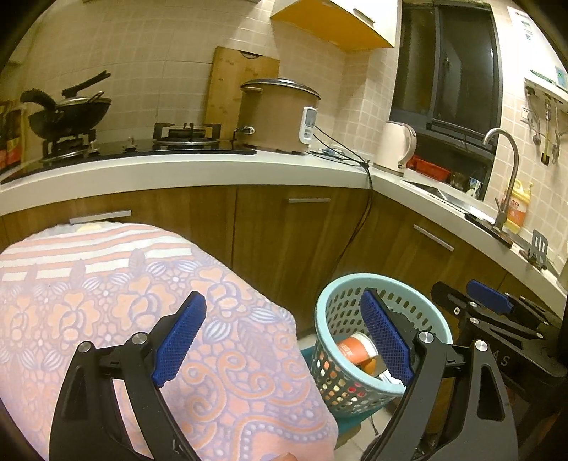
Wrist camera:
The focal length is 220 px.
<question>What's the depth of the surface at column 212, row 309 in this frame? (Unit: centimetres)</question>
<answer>about 22.4 centimetres</answer>
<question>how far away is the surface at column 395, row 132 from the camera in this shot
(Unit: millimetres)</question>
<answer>about 789 millimetres</answer>
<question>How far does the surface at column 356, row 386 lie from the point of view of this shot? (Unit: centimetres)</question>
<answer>about 24.6 centimetres</answer>
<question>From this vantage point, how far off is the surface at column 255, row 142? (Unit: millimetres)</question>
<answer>about 621 millimetres</answer>
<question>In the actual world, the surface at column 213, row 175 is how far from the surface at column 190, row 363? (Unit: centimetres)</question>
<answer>about 33.6 centimetres</answer>
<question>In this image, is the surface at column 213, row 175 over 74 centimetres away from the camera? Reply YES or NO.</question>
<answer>NO</answer>
